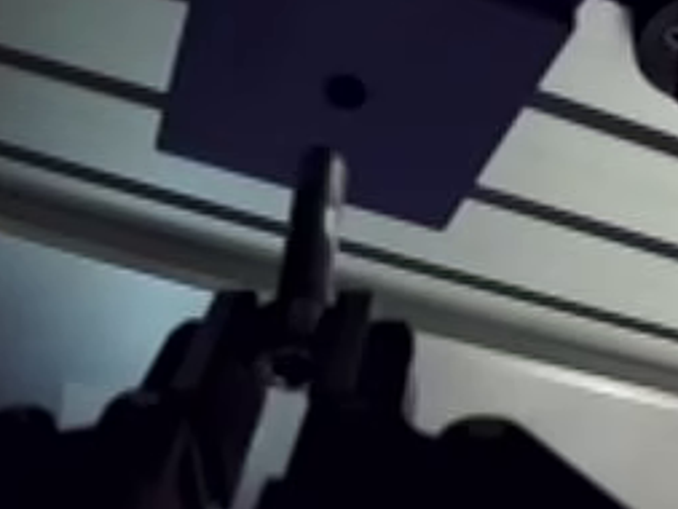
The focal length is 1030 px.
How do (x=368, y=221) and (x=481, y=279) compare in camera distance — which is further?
(x=481, y=279)

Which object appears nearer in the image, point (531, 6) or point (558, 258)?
point (531, 6)

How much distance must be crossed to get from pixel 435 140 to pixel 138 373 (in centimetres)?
27.1

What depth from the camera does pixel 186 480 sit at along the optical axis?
0.14m

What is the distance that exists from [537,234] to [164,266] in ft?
0.46

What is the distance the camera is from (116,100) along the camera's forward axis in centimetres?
33.7

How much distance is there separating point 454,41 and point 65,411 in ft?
1.20

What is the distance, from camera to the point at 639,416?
0.44m

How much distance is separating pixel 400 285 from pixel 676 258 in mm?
107

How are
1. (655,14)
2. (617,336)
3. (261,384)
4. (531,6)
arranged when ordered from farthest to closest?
(617,336) > (655,14) > (531,6) > (261,384)

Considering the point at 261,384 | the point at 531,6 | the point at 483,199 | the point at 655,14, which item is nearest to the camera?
the point at 261,384

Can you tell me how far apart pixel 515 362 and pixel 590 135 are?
5.06 inches

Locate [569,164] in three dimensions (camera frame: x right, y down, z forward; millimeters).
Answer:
(76, -30, 334)

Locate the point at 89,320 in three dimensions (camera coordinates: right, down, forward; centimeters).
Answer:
(-10.7, 2.8, 43.1)

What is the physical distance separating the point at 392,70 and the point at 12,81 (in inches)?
6.89

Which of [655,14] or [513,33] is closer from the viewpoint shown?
[513,33]

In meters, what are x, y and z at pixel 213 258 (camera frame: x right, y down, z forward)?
(-0.049, 0.002, 0.398)

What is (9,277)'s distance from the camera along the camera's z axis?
0.41 metres

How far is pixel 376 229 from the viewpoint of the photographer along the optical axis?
0.38 meters

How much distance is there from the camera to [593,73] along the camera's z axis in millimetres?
300

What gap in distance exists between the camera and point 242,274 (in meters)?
0.40

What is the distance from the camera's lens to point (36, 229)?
386 mm

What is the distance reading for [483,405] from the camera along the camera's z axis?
0.45m
